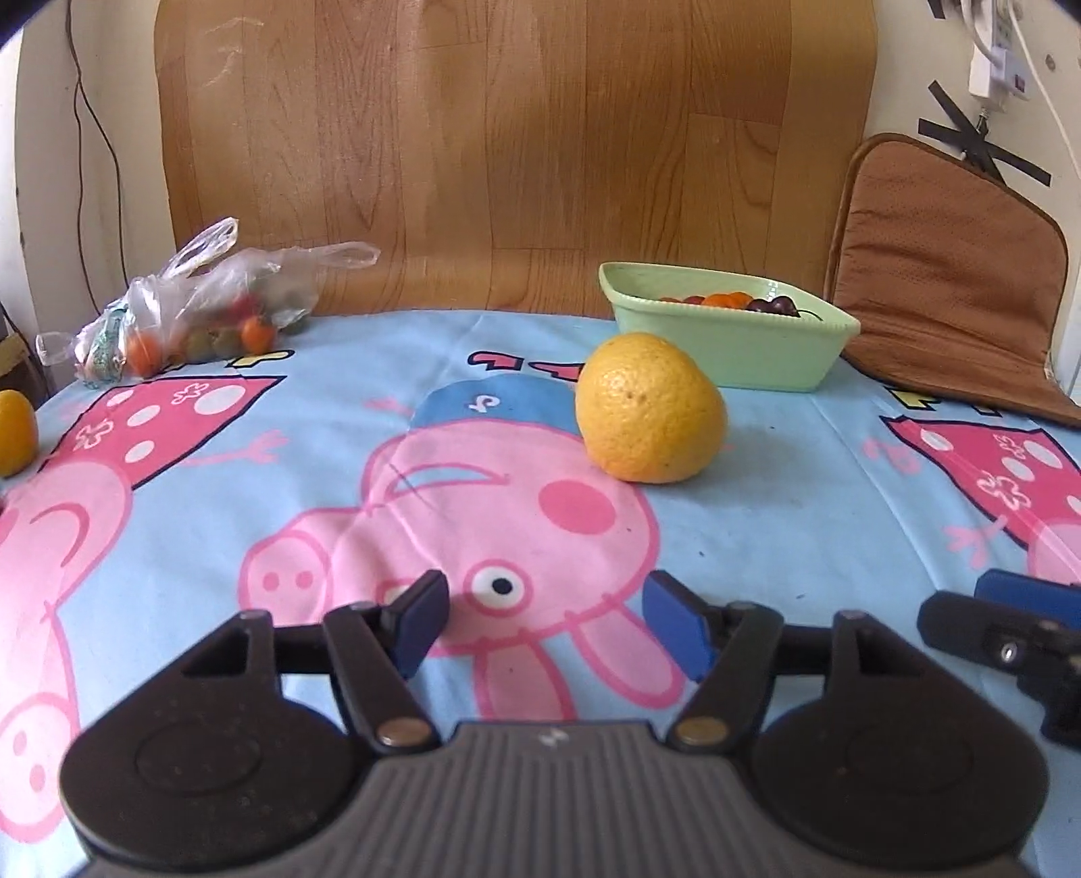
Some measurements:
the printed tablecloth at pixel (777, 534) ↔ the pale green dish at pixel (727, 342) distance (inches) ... 5.3
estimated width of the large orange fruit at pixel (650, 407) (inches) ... 2.4
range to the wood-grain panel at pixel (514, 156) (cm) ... 38.9
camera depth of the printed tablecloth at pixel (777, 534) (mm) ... 187
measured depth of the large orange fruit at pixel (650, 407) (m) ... 0.181
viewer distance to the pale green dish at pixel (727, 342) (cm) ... 27.6
